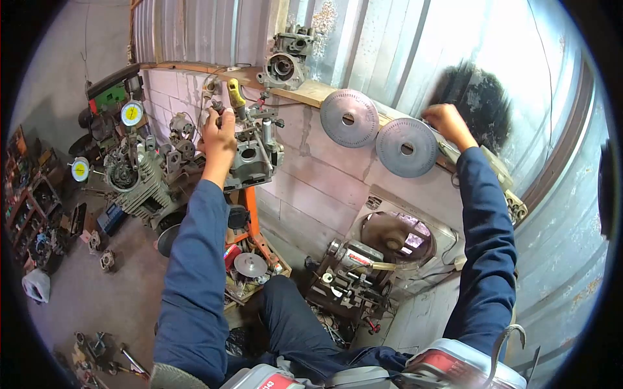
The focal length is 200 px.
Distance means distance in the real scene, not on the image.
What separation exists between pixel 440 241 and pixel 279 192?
795mm

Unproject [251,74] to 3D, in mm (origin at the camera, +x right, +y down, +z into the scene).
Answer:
(-218, -435, 643)

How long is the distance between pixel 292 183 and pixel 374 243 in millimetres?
477

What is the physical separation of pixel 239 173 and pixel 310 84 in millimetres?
422

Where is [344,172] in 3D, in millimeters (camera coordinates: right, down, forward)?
(128, -62, 739)

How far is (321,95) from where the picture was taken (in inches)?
21.68

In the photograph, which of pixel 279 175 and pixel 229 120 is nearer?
pixel 229 120

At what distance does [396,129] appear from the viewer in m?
0.45

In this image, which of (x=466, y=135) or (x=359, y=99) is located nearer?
(x=466, y=135)

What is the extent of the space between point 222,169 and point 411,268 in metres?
0.86

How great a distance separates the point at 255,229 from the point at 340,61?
0.76 m

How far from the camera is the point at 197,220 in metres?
0.27

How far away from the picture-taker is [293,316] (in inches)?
21.31

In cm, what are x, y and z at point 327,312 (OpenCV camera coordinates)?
(8.9, 61.4, 85.7)

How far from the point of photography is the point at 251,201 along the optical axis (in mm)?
692

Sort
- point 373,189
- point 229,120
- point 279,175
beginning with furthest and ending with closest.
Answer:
point 279,175 → point 373,189 → point 229,120

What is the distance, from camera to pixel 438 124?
0.40 metres

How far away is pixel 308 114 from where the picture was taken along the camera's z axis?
2.174ft

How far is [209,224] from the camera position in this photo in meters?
0.28

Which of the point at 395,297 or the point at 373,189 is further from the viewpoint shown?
the point at 395,297

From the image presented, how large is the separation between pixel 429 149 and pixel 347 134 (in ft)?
0.74

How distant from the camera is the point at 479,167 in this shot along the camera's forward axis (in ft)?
0.97

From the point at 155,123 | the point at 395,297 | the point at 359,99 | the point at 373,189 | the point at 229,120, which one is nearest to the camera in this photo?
the point at 229,120
